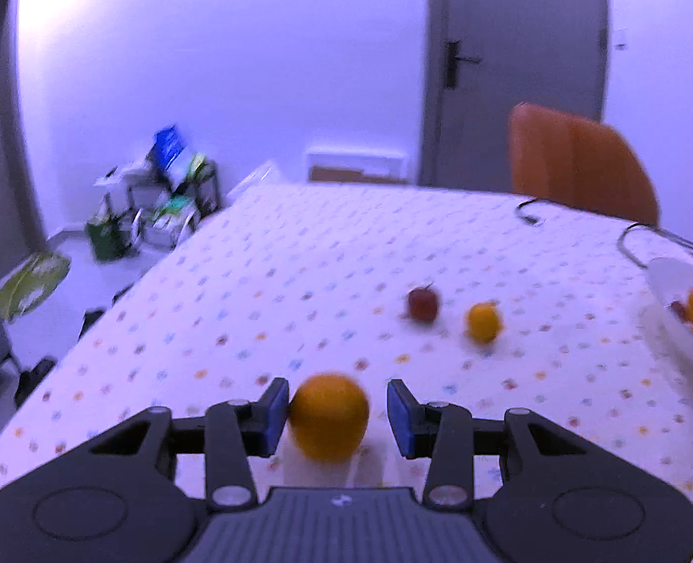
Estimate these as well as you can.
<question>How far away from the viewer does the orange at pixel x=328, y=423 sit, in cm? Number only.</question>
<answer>12.9</answer>
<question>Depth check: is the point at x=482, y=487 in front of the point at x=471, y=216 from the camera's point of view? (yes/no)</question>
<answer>Yes</answer>
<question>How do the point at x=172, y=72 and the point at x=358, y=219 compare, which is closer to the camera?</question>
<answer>point at x=358, y=219</answer>
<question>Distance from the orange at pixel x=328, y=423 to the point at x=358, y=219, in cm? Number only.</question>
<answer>30.4</answer>
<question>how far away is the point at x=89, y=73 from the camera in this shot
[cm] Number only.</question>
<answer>150.7</answer>
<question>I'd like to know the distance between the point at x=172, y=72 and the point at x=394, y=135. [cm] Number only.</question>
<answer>117.0</answer>
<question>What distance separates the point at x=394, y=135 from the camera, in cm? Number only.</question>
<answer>159.3</answer>
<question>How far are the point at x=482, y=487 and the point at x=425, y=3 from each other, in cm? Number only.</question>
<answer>175.1</answer>
